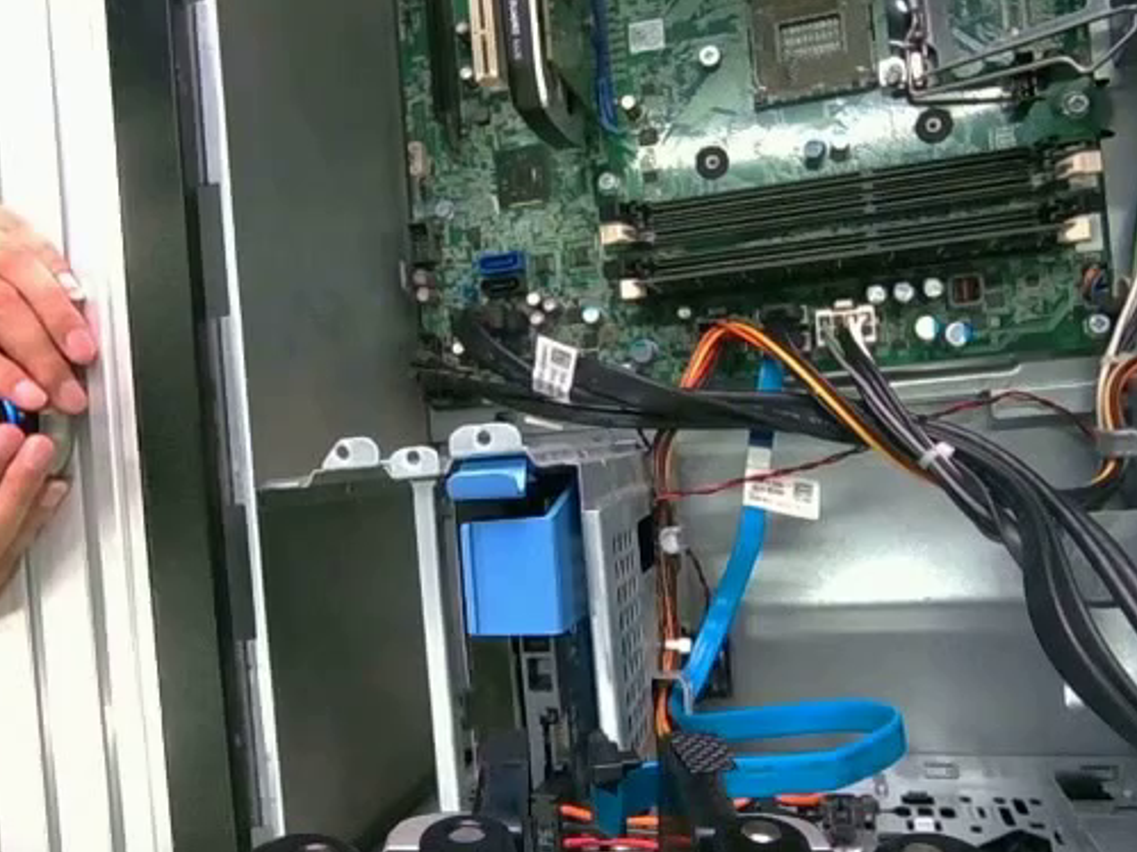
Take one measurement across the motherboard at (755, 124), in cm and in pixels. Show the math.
Real span ≈ 24.9 cm
Edges: (406, 124), (1103, 124)
Span in the image = 1103 - 406 = 697 px
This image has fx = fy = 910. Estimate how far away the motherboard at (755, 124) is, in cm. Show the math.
Distance from the camera = focal length * real span / span in the image = 910 * 24.9 / 697 = 32.5 cm
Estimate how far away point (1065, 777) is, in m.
0.307
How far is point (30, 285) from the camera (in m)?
0.414
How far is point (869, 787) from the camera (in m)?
0.322
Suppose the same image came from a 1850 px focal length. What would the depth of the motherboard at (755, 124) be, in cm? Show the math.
Distance from the camera = focal length * real span / span in the image = 1850 * 24.9 / 697 = 66.1 cm
